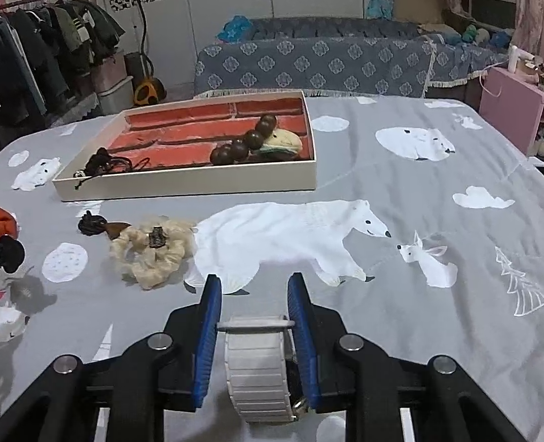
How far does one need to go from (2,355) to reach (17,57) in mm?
1872

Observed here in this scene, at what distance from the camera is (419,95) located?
1.502m

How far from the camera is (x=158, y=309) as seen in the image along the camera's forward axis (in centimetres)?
21.9

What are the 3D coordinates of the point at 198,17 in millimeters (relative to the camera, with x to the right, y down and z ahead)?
(-773, -2240, 2856)

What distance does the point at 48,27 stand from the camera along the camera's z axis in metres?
1.344

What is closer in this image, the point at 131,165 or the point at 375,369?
the point at 375,369

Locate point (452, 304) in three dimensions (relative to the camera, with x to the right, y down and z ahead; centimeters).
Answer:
(13.4, 6.3, 19.8)

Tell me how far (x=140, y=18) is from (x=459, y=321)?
383.2 cm

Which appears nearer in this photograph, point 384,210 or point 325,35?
point 384,210

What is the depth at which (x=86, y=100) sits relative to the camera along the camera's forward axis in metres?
2.132

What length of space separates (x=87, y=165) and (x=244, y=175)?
0.706 ft

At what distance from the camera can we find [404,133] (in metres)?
0.407

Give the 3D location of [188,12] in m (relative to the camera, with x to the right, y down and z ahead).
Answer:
(-0.891, -2.294, 2.813)

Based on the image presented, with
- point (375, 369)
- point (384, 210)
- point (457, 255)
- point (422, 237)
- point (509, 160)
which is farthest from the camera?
point (509, 160)

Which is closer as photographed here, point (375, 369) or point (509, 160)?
point (375, 369)

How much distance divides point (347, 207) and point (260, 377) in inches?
8.60

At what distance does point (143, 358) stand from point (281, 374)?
5.2cm

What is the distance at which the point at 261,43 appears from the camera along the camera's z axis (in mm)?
1363

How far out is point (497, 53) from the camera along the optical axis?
4.401ft

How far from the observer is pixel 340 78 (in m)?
1.464

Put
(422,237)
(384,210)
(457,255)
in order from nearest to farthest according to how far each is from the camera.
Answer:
(457,255) → (422,237) → (384,210)

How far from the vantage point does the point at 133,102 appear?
2911 millimetres

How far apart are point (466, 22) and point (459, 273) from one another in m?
3.291
